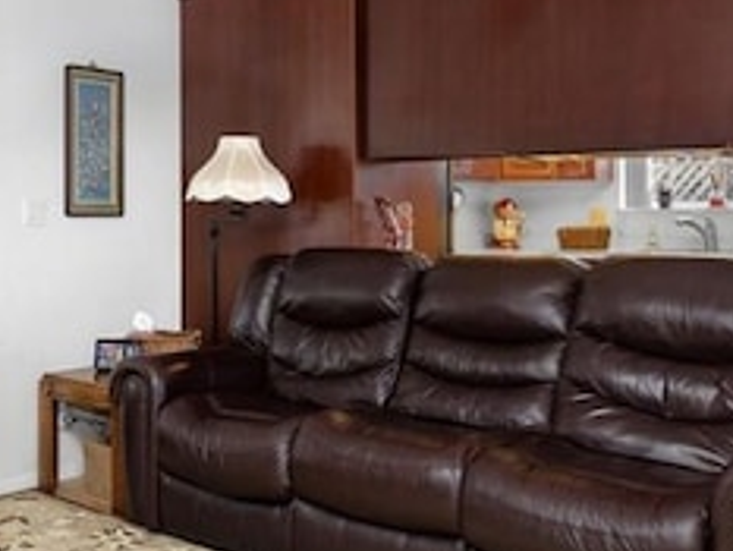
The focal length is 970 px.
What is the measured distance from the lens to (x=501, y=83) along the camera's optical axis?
411 cm

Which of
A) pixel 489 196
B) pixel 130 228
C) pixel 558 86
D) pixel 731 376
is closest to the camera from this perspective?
pixel 731 376

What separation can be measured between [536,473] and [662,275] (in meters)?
0.88

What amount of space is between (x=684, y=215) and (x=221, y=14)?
10.4 feet

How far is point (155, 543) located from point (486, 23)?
8.06 ft

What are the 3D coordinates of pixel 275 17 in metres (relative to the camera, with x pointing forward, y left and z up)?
(4.64, 0.46, 1.27)

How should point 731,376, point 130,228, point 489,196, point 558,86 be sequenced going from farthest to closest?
point 489,196 → point 130,228 → point 558,86 → point 731,376

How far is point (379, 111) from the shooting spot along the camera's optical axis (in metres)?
4.45

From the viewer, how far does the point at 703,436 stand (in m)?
3.07

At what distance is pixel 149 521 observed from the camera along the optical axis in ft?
11.7

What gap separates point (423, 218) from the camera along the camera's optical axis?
481 cm

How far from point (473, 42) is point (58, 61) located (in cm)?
187

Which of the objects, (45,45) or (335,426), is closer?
(335,426)

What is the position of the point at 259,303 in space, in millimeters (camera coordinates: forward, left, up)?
(4001, 458, -110)

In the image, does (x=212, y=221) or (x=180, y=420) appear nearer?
(x=180, y=420)

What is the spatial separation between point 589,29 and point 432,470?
1941 mm

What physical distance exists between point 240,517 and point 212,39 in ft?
8.44

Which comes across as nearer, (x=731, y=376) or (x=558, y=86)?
(x=731, y=376)

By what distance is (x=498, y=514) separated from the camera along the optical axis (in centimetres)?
275

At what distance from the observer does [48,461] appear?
406 cm

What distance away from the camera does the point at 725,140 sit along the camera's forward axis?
145 inches

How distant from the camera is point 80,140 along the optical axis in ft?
14.4

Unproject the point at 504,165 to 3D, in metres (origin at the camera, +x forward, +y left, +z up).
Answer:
(5.99, -0.79, 0.68)
